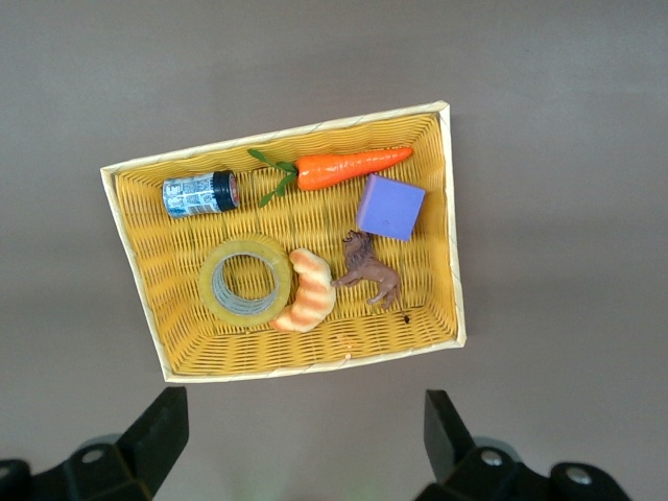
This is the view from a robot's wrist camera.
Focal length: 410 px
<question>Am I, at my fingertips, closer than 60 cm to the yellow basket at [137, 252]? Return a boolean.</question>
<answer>True</answer>
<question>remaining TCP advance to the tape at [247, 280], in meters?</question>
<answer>The tape at [247, 280]: 0.383 m.</answer>
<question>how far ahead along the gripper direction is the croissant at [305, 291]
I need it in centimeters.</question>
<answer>The croissant at [305, 291]: 34.7 cm.</answer>
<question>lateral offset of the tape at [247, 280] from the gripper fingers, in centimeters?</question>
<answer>About 10.5 cm left.</answer>
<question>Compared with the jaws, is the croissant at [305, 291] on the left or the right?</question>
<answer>I'm going with left.</answer>
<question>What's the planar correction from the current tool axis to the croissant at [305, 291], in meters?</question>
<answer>Move the gripper 0.025 m left and 0.031 m down.</answer>
